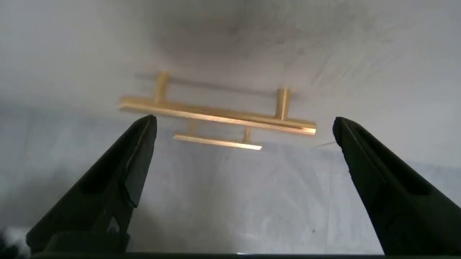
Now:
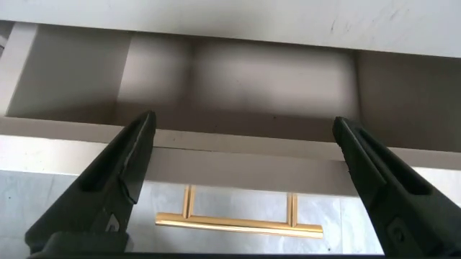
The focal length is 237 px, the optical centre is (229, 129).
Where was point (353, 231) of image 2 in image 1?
[340, 214]
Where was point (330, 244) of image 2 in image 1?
[315, 226]
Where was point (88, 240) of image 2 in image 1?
on the gripper
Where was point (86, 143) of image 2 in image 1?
out of view
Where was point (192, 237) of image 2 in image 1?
[173, 210]
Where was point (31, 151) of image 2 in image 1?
out of view
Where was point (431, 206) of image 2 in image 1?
on the gripper
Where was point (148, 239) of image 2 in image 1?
hidden
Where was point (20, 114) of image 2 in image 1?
out of view
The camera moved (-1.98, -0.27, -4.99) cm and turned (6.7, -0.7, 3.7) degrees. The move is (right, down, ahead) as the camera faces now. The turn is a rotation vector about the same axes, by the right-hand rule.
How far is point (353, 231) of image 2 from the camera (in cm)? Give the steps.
In image 1: (340, 214)
Lens distortion: small
With the camera's turn undone = (340, 214) rotated by (-6.7, 0.7, -3.7) degrees = (356, 239)
Disparity in y = 239 − 231 = 8 px, too small to triangulate
Estimated depth ≈ 58.3 cm
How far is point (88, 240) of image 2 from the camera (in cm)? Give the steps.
In image 1: it moves with the camera, so can't triangulate
Estimated depth ≈ 6.0 cm
